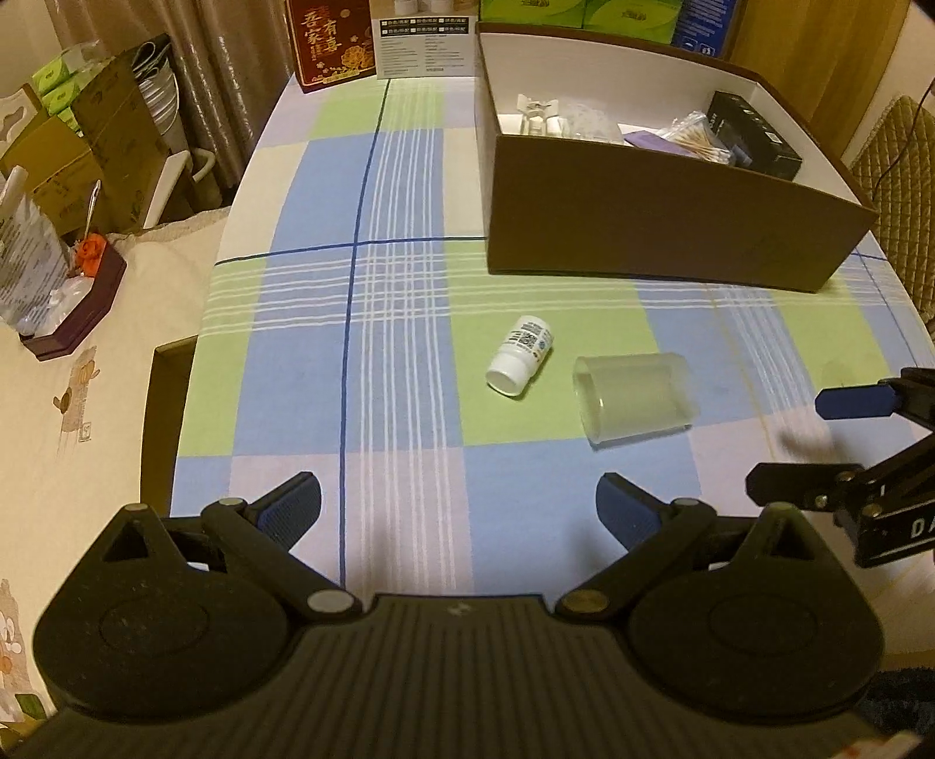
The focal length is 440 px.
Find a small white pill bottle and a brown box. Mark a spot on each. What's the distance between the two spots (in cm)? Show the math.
Small white pill bottle: pixel (519, 356), depth ≈ 25.7 cm
Brown box: pixel (654, 228), depth ≈ 27.1 cm
Difference across the image ≈ 13.5 cm
Depth difference = 27.1 - 25.7 = 1.4 cm
Total distance = √(difference across the image² + depth difference²) = √(13.5² + 1.4²) = 13.6 cm
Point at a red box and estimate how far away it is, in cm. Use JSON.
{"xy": [329, 43], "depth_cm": 40.9}
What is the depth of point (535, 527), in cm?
23.0
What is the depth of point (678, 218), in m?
0.259
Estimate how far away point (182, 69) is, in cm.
95.4
